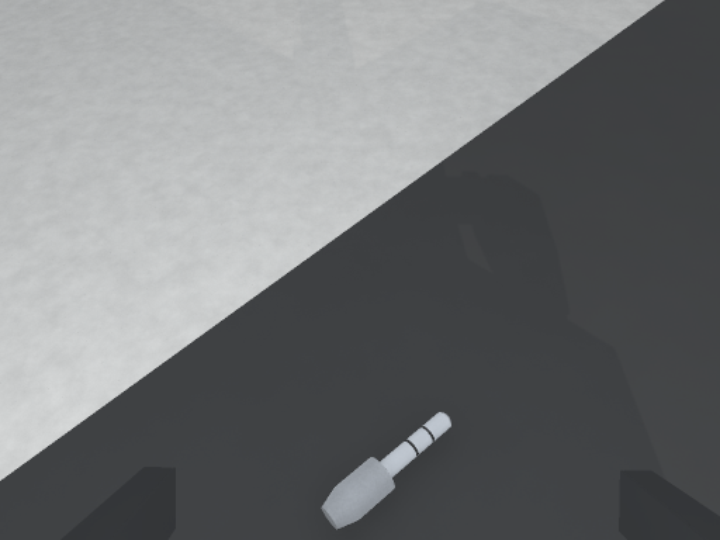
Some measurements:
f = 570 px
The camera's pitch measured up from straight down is 42°.
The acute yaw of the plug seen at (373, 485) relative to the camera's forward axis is 52°.
